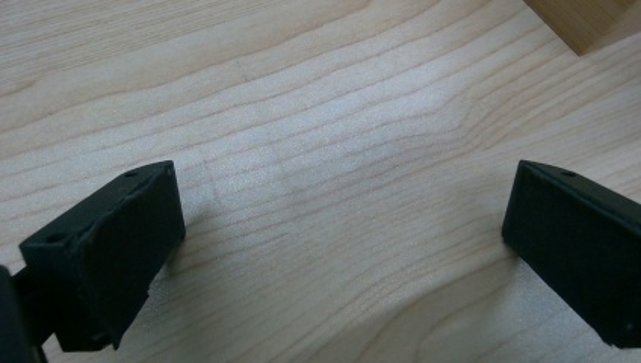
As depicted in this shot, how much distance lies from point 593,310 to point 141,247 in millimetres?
90

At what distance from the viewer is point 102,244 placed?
57mm

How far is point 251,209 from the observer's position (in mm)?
97

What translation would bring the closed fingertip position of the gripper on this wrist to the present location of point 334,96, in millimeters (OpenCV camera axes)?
(-5, -36, 0)

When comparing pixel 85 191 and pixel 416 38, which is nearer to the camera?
pixel 85 191

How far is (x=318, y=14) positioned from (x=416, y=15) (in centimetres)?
3.9

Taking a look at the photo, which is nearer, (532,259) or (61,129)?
(532,259)

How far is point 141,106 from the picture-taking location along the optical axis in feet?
0.359

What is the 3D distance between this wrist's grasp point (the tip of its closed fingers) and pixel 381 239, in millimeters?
22

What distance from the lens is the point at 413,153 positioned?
0.344 ft

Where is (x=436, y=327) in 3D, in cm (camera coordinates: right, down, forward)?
(3.1, 3.9, 8.6)

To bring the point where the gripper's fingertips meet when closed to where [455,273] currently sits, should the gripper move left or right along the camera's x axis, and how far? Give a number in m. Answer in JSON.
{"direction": "right", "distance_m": 0.027}

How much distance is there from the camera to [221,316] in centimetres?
8.5

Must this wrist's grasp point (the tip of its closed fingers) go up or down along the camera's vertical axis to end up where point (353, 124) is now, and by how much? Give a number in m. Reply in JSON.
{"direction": "up", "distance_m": 0.025}

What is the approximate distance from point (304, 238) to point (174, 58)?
81 millimetres

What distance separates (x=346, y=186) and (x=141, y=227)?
0.185ft

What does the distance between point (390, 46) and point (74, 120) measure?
112 mm

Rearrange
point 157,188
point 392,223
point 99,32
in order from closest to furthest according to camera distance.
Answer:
point 157,188, point 392,223, point 99,32

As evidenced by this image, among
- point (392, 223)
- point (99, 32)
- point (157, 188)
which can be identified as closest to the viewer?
point (157, 188)

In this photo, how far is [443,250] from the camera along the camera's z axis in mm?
93

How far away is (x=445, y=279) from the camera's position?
0.090 meters

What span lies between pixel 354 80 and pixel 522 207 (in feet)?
0.218

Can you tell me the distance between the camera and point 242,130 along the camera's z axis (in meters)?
0.107

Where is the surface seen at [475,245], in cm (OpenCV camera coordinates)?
(4.5, 1.9, 9.4)

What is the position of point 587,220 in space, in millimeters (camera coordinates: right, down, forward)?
(51, 7, 62)

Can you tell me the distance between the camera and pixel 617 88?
11.7 centimetres

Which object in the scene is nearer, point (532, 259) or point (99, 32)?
point (532, 259)
